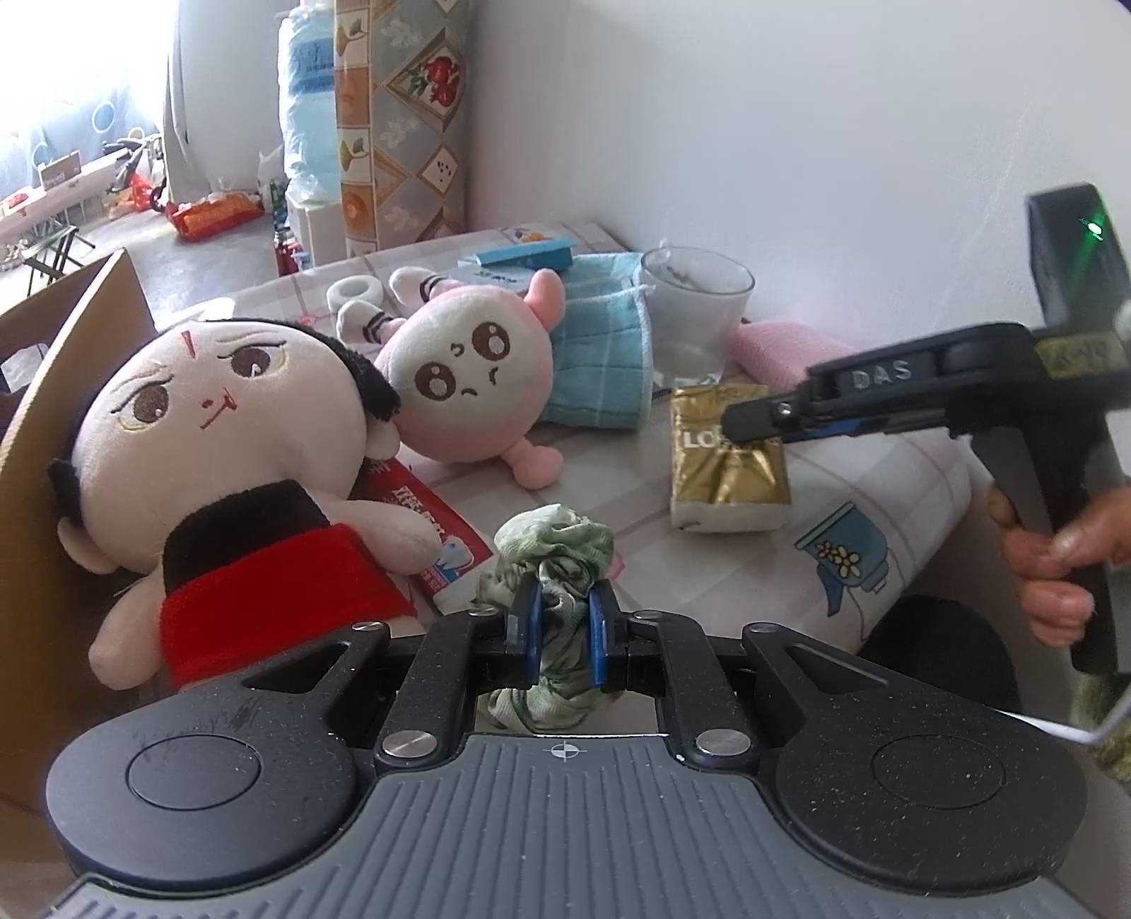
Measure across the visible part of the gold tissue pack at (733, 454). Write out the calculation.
Physical size ~ 5.1 cm
Opposite edges: (670, 456), (784, 454)
Size in pixels = sqrt((784 - 670)**2 + (456 - 454)**2) = 114 px
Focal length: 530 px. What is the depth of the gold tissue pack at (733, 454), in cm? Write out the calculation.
Depth = focal length * physical size / size in pixels = 530 * 5.1 / 114 = 23.7 cm
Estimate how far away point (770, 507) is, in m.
0.214
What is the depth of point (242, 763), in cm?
4.9
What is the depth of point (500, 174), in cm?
69.0
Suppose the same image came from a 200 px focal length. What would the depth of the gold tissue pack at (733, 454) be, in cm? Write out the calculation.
Depth = focal length * physical size / size in pixels = 200 * 5.1 / 114 = 8.9 cm
